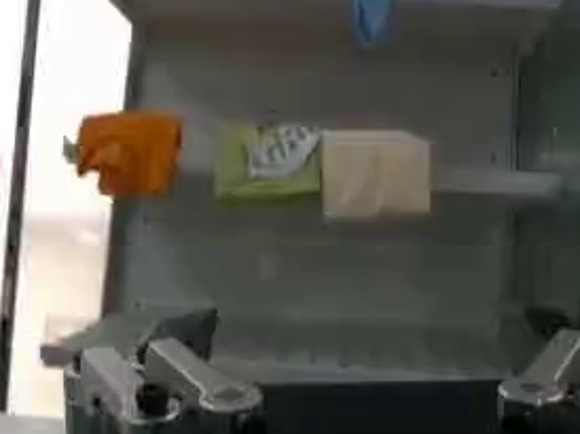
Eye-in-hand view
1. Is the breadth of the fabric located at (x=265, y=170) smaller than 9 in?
Yep
